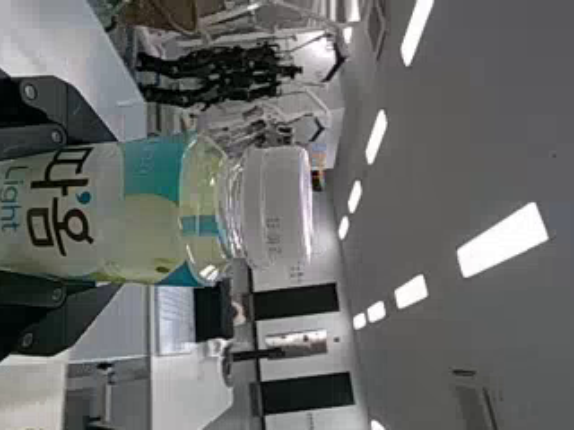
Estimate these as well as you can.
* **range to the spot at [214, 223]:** 0.11 meters.
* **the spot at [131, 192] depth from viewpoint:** 0.11 meters.
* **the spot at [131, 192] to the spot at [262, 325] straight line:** 7.97 meters.
